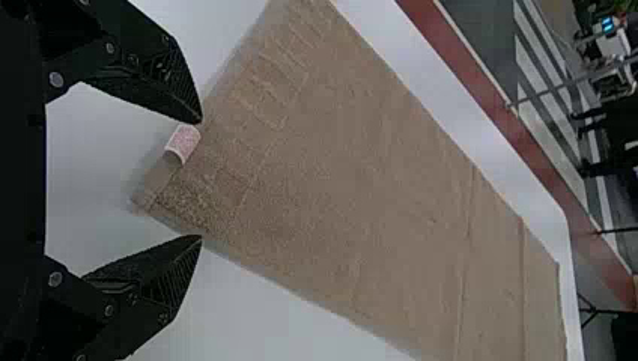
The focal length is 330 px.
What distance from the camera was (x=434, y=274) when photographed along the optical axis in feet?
1.459

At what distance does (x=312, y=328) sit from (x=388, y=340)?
4.42 inches

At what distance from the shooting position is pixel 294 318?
304 mm

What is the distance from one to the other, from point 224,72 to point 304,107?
0.093 meters

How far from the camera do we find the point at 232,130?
0.300 metres

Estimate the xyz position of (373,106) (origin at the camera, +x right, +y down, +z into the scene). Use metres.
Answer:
(0.074, -0.099, 0.441)

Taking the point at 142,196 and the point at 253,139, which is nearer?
the point at 142,196

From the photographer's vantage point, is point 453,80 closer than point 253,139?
No

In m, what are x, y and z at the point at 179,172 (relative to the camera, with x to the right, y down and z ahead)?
(-0.112, -0.006, 0.262)

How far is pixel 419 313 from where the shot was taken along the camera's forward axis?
1.340 feet

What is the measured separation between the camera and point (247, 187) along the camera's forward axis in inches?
11.68

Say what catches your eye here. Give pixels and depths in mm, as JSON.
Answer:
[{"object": "small pale tag", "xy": [182, 143], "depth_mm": 248}]

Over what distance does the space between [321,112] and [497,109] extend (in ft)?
11.011

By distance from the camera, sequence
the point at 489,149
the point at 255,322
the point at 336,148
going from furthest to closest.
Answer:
1. the point at 489,149
2. the point at 336,148
3. the point at 255,322

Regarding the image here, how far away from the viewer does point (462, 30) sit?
121.24 inches

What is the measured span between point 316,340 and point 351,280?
71 mm

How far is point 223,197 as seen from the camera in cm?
28.0

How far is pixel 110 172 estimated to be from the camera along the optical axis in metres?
0.232
